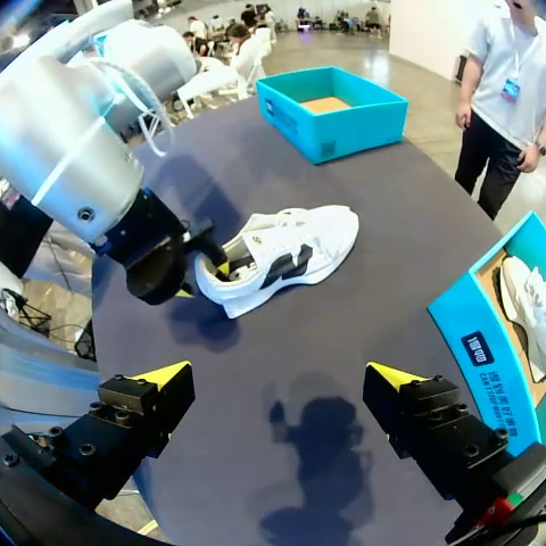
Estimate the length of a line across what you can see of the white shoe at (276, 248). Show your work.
Real size ~ 12.7 cm
Endpoints: (261, 213), (292, 286)
Size in pixels = sqrt((292 - 261)**2 + (286 - 213)**2) = 79 px
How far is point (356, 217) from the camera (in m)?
0.394
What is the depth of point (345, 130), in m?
0.465
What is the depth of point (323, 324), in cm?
37.6
